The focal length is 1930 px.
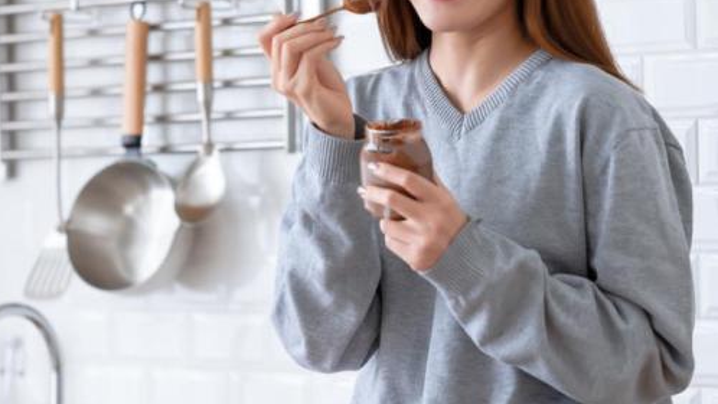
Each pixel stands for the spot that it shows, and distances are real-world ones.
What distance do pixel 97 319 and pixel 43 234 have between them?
0.16 m

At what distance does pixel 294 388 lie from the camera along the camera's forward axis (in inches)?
103

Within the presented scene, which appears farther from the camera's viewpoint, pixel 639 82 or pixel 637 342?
pixel 639 82

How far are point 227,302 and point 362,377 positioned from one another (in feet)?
2.57

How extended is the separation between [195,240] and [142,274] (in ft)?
0.29

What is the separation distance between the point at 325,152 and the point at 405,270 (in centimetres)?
15

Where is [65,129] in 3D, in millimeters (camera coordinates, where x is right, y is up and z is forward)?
(-427, 106, 2844)

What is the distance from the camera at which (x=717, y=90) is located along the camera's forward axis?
2.23 m

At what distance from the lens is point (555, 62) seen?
1.85 metres

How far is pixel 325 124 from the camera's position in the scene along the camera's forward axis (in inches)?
70.2

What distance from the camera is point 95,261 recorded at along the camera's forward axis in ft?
8.95

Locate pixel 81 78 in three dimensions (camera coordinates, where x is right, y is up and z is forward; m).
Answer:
(-0.40, 0.18, 2.85)

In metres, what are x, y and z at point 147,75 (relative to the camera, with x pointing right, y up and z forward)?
(-0.30, 0.18, 2.76)

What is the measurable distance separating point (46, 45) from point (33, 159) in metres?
0.17

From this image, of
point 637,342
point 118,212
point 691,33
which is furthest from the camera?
point 118,212

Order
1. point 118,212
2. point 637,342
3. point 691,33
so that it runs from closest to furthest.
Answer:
point 637,342
point 691,33
point 118,212

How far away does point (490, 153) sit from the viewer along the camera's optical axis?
1.83 meters

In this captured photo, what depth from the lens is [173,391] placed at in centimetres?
274

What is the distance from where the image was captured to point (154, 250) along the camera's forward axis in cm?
268

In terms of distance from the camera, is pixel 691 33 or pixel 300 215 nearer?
pixel 300 215

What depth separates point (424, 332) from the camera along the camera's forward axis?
6.05 feet

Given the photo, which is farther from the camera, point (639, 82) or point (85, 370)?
point (85, 370)

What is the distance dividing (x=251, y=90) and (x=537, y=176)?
3.05 feet
